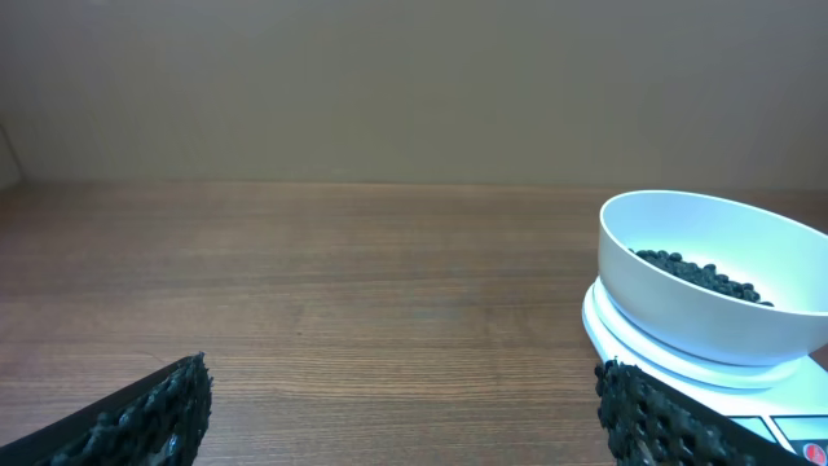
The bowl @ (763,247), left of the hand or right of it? right
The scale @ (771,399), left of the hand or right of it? right
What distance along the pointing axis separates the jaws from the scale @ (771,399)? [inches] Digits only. 5.0
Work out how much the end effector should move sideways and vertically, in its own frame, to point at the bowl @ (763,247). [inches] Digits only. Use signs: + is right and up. (11.2, -3.4)
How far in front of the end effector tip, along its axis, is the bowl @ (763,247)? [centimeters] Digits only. 23.0
